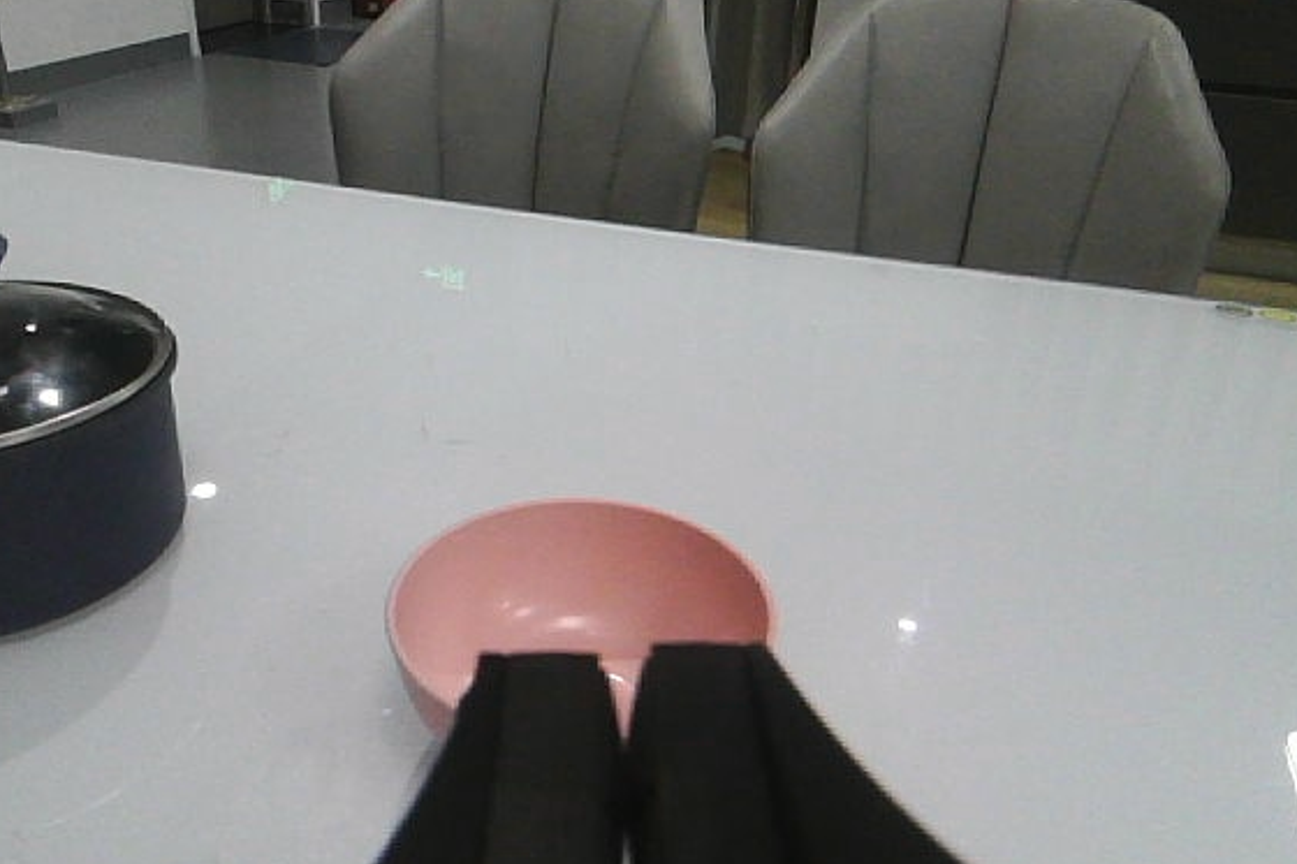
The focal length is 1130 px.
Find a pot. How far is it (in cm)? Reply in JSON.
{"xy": [19, 425], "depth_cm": 42.4}
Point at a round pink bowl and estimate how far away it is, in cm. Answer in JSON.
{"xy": [601, 577], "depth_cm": 45.4}
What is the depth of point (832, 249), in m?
1.219
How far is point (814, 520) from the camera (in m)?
0.553
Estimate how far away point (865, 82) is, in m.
1.190
